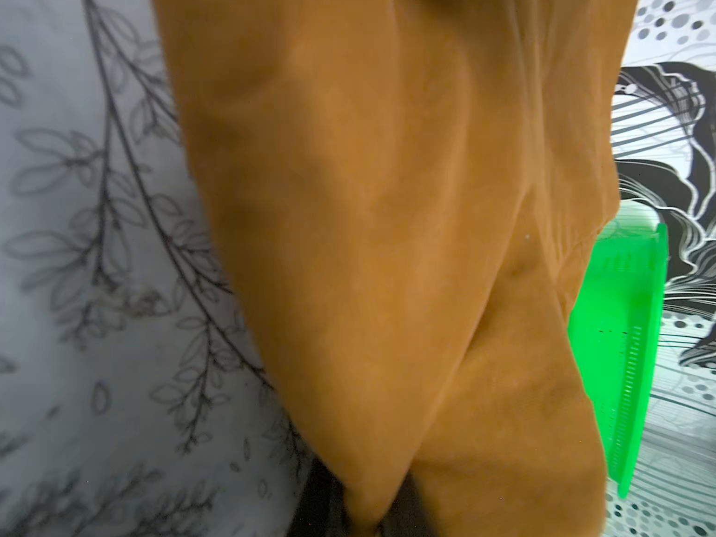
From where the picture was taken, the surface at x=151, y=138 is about 0.06 meters away.
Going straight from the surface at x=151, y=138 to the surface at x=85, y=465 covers 0.06 meters.
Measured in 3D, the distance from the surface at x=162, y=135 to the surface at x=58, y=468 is 0.06 meters.
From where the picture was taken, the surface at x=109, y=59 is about 0.05 meters away.
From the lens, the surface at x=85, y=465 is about 0.06 meters away.
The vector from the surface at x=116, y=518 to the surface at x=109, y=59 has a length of 0.08 meters.
